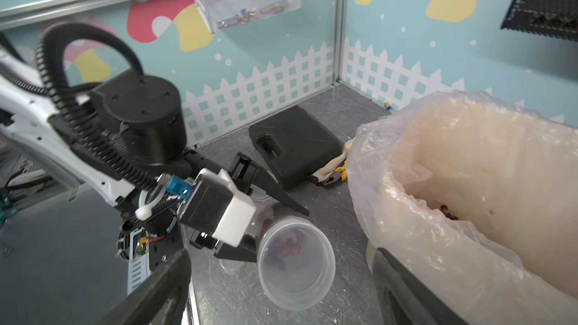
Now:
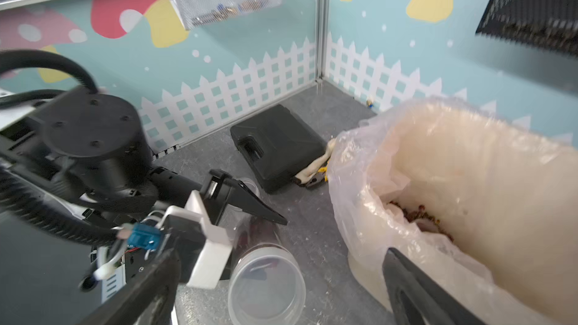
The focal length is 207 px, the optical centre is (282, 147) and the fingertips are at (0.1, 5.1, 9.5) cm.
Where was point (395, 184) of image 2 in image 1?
[417, 175]
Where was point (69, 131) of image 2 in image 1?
[124, 102]
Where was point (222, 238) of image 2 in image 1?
[248, 200]
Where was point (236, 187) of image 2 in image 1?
[261, 169]
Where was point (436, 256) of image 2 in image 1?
[462, 239]
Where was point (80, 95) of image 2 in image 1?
[131, 76]
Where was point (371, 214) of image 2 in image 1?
[393, 199]
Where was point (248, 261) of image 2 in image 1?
[275, 229]
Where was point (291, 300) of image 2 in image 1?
[317, 277]
